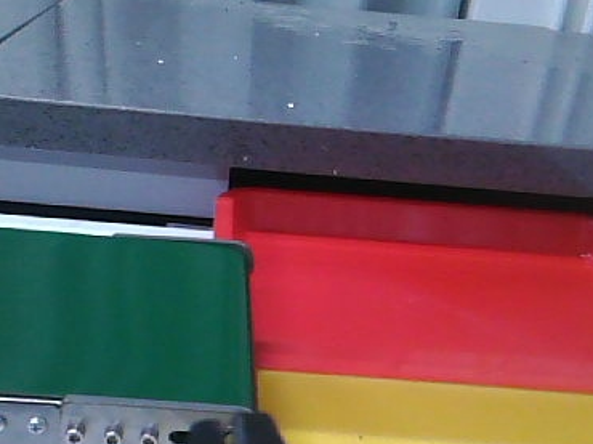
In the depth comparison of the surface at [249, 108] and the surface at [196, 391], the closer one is the surface at [196, 391].
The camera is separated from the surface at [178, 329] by 35.5 cm.
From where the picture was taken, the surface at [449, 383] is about 40.9 cm away.
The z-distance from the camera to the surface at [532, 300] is 57.5 cm.
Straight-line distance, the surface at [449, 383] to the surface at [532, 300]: 19.0 cm.
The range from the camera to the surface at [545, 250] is 64.3 cm.
